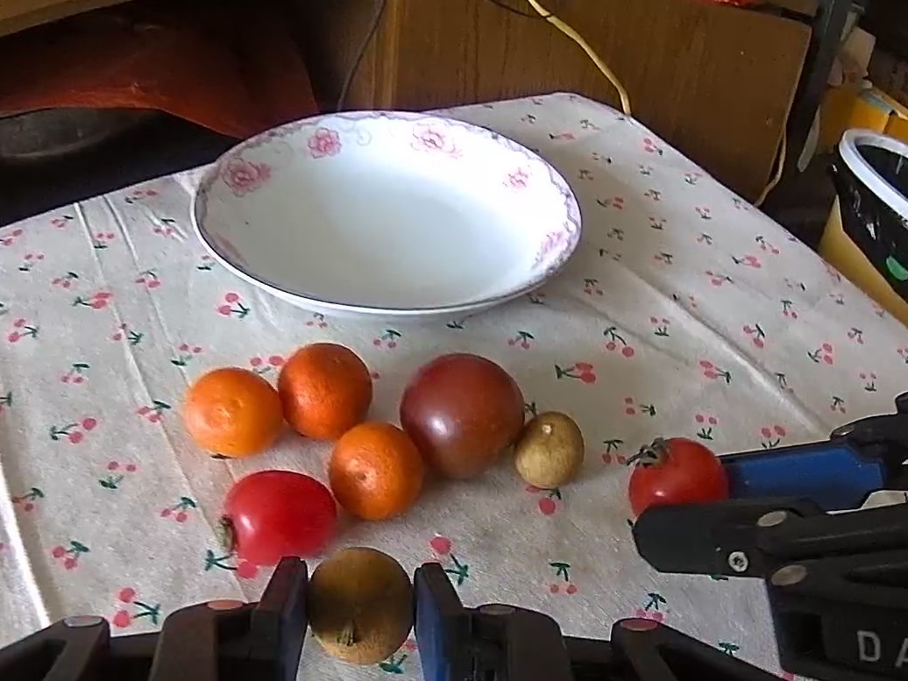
> Which side of the red tomato located at (x=280, y=518) needs a block so the small tan fruit located at (x=550, y=450) can't slide sideways into it, right or left, from the camera's view?
right
> To set a block down between the red tomato located at (x=280, y=518) and the large dark purplish tomato located at (x=463, y=414) in the image, which side of the large dark purplish tomato located at (x=463, y=414) should it go on, right or left?
left
> Sweeping your eyes across the image from right to left, which do you reach first, the small tan fruit located at (x=550, y=450) or the brown kiwi-like fruit located at (x=359, y=616)?
the small tan fruit
